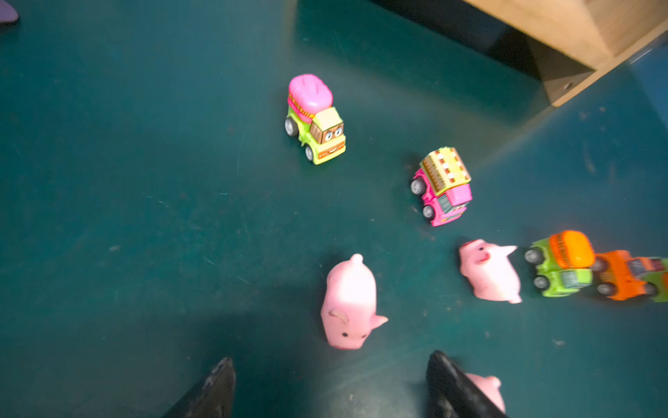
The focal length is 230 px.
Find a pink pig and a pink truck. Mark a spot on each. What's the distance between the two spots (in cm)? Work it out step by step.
Pink pig: pixel (349, 315), depth ~ 12.1 cm
Pink truck: pixel (442, 179), depth ~ 17.2 cm
Difference in the image plane ~ 10.6 cm
Depth difference = 17.2 - 12.1 = 5.1 cm
Distance = sqrt(difference in the image plane**2 + depth difference**2) = sqrt(10.6**2 + 5.1**2) = 11.8 cm
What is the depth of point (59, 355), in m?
0.104
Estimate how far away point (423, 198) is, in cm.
19.2
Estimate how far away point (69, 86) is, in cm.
14.0
